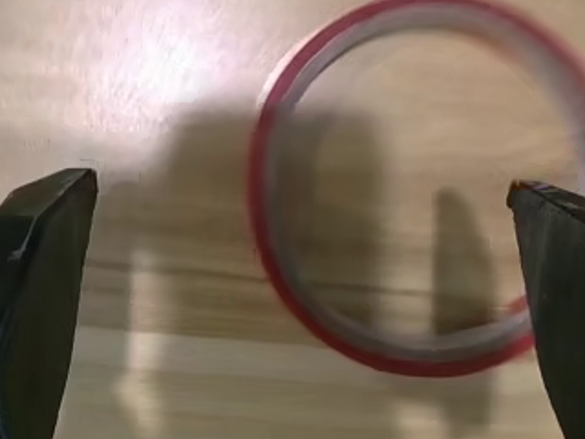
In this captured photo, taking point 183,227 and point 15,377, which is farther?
point 183,227

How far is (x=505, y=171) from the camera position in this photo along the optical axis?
0.18 metres

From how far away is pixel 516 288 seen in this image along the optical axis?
186mm

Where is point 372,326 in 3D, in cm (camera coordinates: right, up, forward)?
(1.9, -2.6, 18.1)

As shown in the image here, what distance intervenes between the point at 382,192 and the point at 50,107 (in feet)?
0.27

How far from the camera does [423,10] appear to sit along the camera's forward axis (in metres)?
0.17

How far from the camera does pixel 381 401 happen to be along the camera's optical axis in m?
0.18

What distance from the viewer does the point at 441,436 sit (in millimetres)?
185

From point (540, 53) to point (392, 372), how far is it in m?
0.09

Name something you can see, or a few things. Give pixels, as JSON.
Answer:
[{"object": "thin red tape ring", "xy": [437, 182]}]

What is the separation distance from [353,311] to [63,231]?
9.3 cm

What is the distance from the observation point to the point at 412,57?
0.585 feet

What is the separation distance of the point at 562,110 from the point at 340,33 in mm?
60

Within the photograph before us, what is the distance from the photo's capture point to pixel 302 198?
0.18 meters

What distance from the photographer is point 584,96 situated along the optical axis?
185 millimetres

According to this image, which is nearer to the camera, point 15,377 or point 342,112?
point 15,377

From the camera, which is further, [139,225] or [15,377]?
[139,225]

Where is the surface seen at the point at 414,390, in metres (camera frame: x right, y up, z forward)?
(0.029, -0.041, 0.183)
